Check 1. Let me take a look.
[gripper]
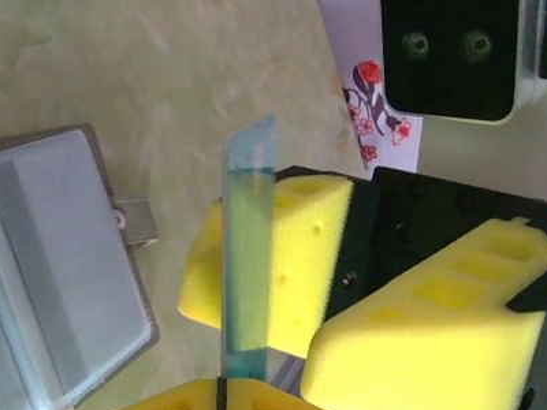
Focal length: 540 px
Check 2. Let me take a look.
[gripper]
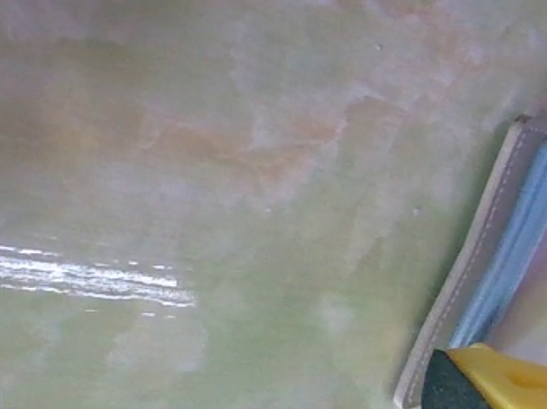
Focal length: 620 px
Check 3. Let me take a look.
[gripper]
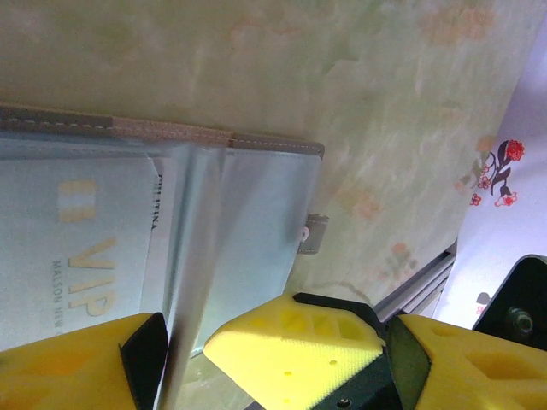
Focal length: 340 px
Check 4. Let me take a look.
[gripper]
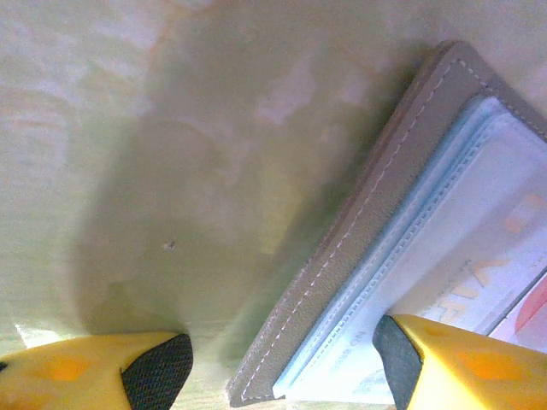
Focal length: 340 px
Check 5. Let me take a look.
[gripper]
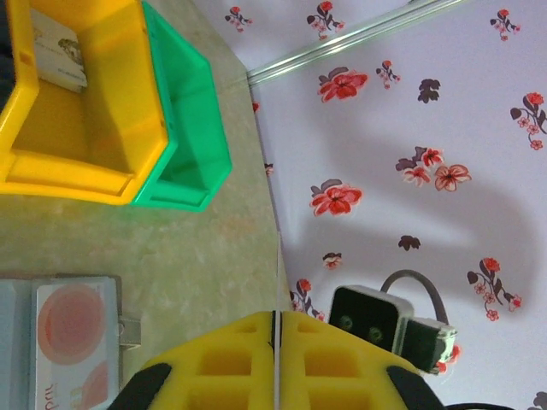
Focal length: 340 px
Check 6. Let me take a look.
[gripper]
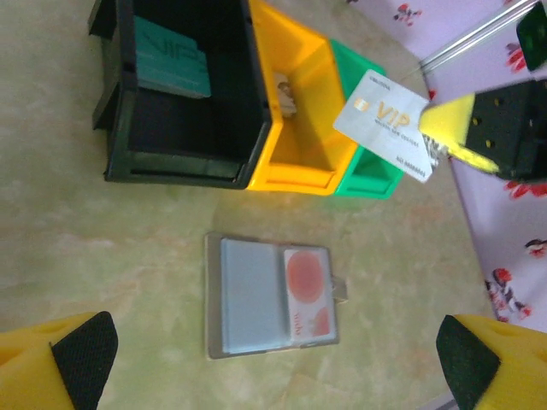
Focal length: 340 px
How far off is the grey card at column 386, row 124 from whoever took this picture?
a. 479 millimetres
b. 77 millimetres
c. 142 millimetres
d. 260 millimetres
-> d
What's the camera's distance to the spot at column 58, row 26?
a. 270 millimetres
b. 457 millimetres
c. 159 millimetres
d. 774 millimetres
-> a
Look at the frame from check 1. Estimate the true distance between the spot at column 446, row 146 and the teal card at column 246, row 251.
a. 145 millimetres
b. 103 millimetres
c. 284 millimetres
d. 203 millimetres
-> b
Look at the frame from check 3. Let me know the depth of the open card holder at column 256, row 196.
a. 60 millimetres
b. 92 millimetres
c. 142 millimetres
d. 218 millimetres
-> c
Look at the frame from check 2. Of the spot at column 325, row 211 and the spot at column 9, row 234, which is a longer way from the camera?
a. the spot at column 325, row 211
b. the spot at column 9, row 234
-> a
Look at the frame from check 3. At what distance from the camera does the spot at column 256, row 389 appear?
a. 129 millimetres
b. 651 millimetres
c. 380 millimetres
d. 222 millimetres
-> a
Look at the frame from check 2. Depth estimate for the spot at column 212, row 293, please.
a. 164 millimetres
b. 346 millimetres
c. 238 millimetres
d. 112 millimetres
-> a
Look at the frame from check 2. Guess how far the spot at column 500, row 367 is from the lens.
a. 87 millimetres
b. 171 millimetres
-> a
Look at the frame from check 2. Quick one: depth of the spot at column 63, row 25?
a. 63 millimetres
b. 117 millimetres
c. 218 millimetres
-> b
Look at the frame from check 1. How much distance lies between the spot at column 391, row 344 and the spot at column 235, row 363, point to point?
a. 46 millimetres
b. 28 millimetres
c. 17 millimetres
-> b
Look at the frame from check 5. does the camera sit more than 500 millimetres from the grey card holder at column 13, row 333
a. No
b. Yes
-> a
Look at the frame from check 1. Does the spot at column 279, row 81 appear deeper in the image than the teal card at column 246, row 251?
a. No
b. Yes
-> b
